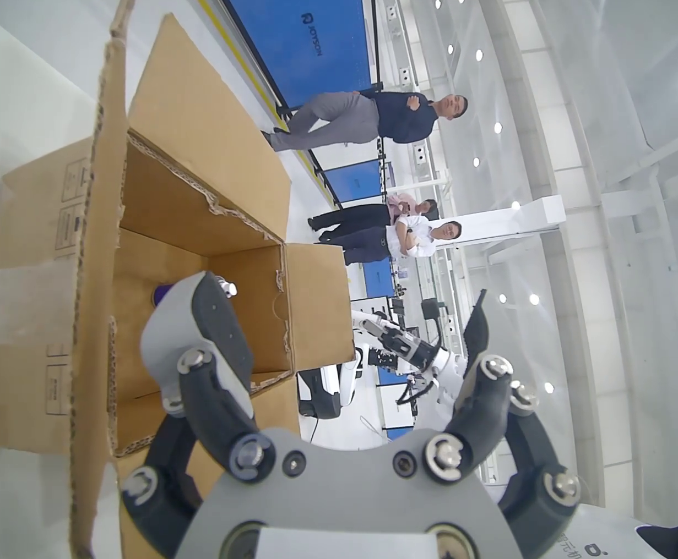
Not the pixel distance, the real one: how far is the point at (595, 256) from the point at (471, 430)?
About 507.2cm apart.

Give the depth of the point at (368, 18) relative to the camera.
196.5cm or so.

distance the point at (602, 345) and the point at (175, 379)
Close to 523.4cm.

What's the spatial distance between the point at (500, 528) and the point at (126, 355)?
It's about 41.1cm.

